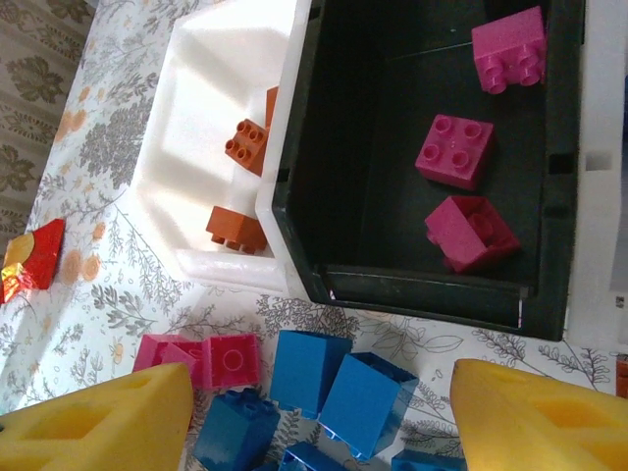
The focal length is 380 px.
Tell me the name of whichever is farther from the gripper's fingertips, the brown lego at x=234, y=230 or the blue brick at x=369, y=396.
the brown lego
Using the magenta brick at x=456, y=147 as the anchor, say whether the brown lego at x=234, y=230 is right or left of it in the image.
left
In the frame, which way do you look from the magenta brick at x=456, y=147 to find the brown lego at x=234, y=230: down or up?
down
